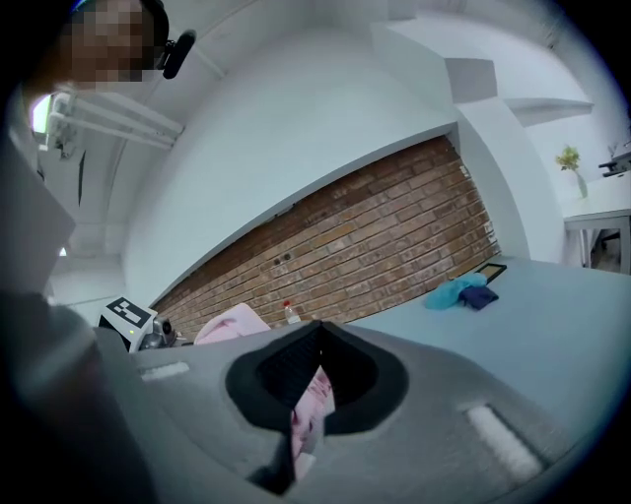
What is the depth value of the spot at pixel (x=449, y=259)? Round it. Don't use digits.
fifty-seven centimetres
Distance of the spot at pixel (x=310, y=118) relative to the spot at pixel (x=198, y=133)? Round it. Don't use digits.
one hundred three centimetres
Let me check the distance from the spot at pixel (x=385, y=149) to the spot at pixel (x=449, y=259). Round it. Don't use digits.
fifty-eight centimetres
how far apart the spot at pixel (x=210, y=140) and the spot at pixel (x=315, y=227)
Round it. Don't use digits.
one hundred one centimetres
